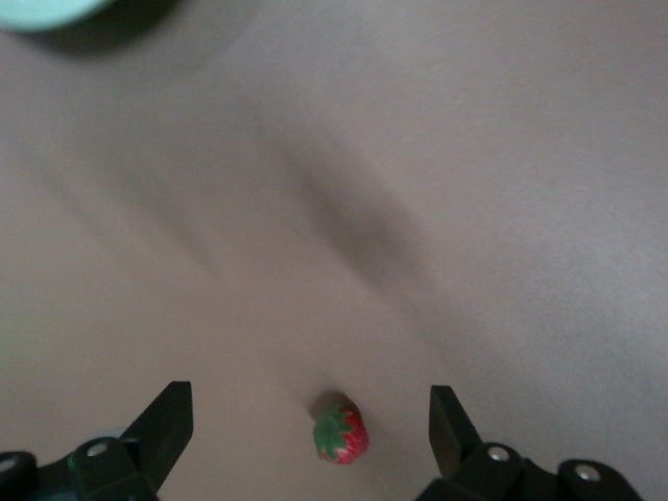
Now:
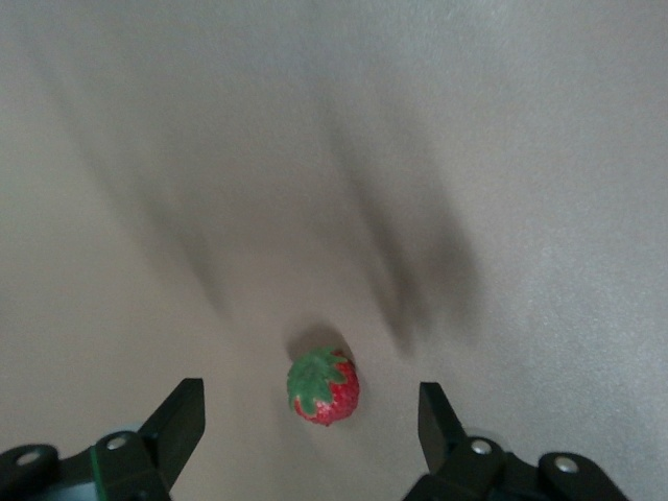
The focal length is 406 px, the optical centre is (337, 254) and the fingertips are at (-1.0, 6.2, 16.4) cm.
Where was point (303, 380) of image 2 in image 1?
[324, 436]
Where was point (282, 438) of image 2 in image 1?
[321, 480]
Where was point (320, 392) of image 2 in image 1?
[337, 442]
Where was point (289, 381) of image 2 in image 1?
[315, 438]
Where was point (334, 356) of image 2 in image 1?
[341, 412]
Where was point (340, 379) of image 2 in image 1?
[349, 429]
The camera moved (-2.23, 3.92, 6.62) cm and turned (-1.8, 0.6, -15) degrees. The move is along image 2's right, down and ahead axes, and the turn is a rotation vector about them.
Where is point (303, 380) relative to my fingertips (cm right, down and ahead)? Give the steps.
Match in image 1: (324, 436)
Lens distortion: small
With the camera's turn undone = (324, 436) rotated by (1.8, -0.6, 15) degrees = (276, 411)
Parallax in y = 411 - 380 = 31 px
Pixels from centre = 411 - 254 = 157 px
Depth = (focal length * move down - pixels from centre * move ahead) / parallax = (406 * 3.92 - 157 * 6.62) / 31 = (1591.52 - 1039.34) / 31 = 552.18 / 31 = 17.8 cm
Right of the camera = (x - centre x) * depth / focal length = (303 - 337) * 17.8 / 406 = -1.5 cm
Down from the camera = (y - centre y) * depth / focal length = (380 - 254) * 17.8 / 406 = 5.5 cm
Offset = (right, down, depth) - fingertips = (-1.5, 5.5, 17.8) - (-1.0, 6.2, 16.4) = (-0.5, -0.7, 1.4) cm
Is that point where the fingertips would close? maybe
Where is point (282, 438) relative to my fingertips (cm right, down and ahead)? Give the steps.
Match in image 1: (321, 480)
Lens distortion: small
With the camera's turn undone = (321, 480) rotated by (1.8, -0.6, 15) degrees = (262, 452)
Parallax in x = 262 - 282 = -20 px
Pixels from centre = 262 - 337 = -75 px
Depth = (focal length * move right - pixels from centre * move ahead) / parallax = (406 * (-2.23) - (-75) * 6.62) / (-20) = (-905.38 - (-496.5)) / (-20) = -408.88 / (-20) = 20.4 cm
Right of the camera = (x - centre x) * depth / focal length = (282 - 337) * 20.4 / 406 = -2.8 cm
Down from the camera = (y - centre y) * depth / focal length = (438 - 254) * 20.4 / 406 = 9.2 cm
Offset = (right, down, depth) - fingertips = (-2.8, 9.2, 20.4) - (-1.0, 6.2, 16.4) = (-1.8, 3.0, 4.0) cm
Is that point where the fingertips would close? no
